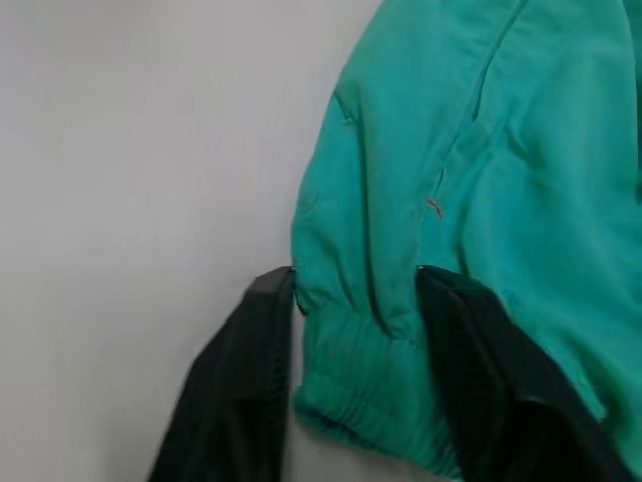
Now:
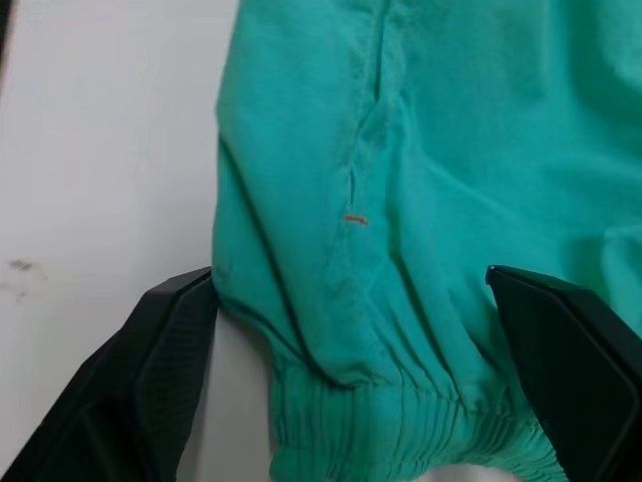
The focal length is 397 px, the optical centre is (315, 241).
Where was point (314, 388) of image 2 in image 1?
moved
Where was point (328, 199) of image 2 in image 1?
moved
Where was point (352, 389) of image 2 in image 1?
moved
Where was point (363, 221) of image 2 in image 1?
moved
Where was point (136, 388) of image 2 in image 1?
on the gripper
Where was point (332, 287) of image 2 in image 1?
moved
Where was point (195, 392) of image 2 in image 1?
on the gripper
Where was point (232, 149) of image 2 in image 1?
moved
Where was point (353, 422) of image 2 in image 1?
moved
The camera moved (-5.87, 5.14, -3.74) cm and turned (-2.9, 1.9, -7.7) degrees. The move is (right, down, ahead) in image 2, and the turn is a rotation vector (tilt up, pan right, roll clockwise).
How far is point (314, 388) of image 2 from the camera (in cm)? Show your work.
Match in image 1: it moved, so can't triangulate
Estimated depth ≈ 8.4 cm
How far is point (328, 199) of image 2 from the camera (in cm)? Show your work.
Match in image 1: it moved, so can't triangulate
Estimated depth ≈ 8.5 cm
